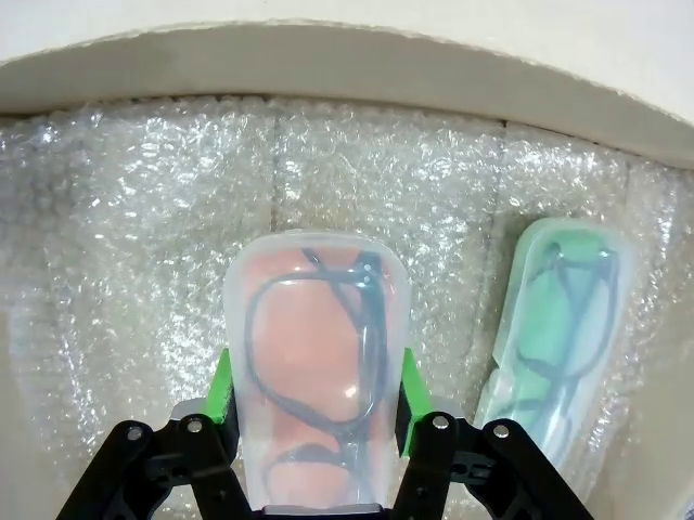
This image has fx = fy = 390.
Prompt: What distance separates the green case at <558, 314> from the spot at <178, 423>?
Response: 16.0 cm

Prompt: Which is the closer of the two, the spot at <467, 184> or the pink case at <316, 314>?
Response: the pink case at <316, 314>

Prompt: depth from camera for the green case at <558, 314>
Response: 16.3 cm

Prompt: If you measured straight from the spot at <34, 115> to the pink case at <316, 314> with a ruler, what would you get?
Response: 15.3 cm

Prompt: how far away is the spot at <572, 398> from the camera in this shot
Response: 17.2 cm

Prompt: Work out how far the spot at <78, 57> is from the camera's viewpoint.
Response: 6.9 cm

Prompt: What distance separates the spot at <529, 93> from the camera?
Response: 9.8 cm

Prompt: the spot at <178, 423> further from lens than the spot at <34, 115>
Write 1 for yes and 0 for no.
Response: 0

